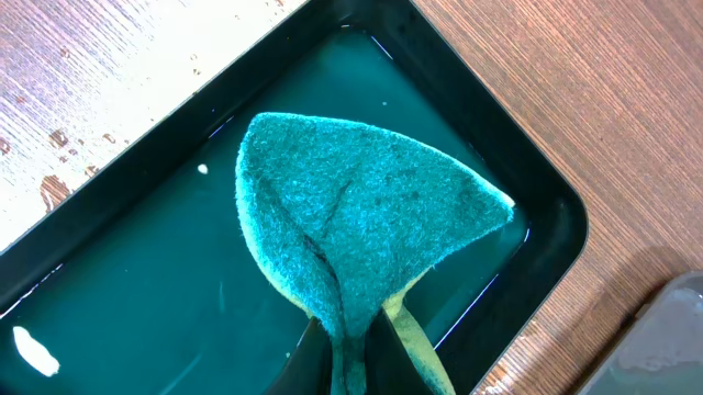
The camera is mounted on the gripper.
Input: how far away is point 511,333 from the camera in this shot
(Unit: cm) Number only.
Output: 17.5
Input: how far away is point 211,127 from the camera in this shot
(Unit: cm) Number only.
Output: 18.5
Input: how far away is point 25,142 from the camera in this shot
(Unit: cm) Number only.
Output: 17.3
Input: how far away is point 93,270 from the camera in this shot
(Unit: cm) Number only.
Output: 17.3
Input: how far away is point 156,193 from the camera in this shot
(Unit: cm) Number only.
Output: 18.1
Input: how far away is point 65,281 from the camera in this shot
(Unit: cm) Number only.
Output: 17.0
